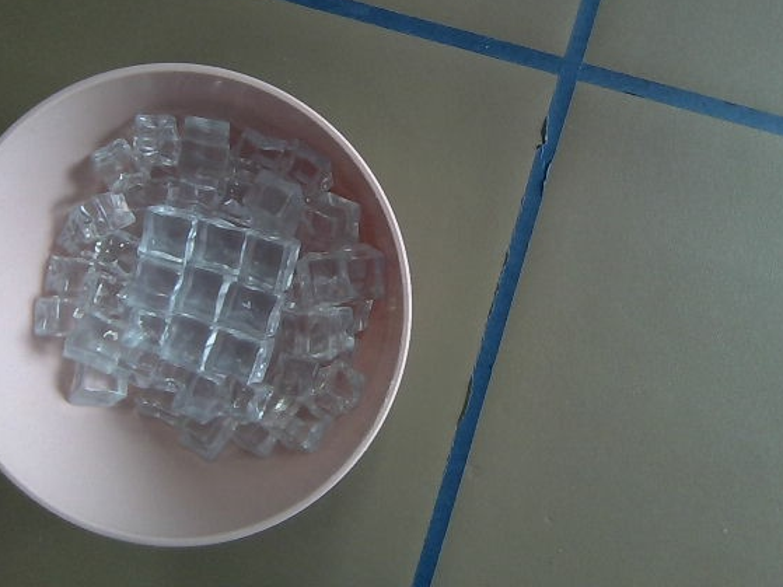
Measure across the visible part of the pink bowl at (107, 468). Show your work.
Physical size: about 20.2 cm
Edges: (191, 65), (191, 544)
Apparent size = 544 - 65 = 479 px
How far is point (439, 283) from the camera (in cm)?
35.9
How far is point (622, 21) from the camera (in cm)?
35.3
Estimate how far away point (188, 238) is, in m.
0.308
